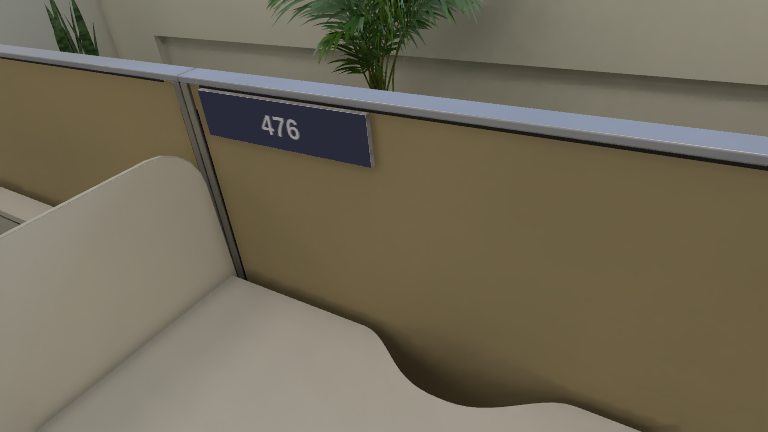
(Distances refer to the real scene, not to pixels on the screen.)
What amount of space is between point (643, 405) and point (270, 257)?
0.43 m

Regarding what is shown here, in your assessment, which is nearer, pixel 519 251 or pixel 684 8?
pixel 519 251

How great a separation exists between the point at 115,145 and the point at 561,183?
603 mm

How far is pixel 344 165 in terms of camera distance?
1.683ft

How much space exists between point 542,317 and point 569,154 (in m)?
0.16

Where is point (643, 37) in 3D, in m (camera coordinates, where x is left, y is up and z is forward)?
(-0.817, 0.562, 1.674)

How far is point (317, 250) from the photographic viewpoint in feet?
1.98

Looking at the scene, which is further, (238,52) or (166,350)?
(238,52)

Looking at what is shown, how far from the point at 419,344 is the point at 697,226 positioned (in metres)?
0.32

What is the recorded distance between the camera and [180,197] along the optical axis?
60.9 centimetres

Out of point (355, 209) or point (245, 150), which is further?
point (245, 150)

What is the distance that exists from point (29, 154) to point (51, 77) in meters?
0.24

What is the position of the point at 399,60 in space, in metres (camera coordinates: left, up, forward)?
(-0.066, 0.660, 2.258)

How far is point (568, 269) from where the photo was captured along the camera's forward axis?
0.44 metres

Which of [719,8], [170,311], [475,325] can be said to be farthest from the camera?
[719,8]

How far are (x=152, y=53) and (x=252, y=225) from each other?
2.81m

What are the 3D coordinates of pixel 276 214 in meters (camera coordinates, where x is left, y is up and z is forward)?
(0.124, 0.002, 0.611)

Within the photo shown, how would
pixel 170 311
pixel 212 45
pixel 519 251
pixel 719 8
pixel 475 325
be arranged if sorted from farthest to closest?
1. pixel 212 45
2. pixel 719 8
3. pixel 170 311
4. pixel 475 325
5. pixel 519 251

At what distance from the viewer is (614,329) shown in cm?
44.2

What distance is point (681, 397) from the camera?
440 millimetres

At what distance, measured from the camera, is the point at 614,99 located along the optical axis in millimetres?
1873

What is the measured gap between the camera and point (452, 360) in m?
0.57

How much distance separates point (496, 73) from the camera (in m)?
2.06
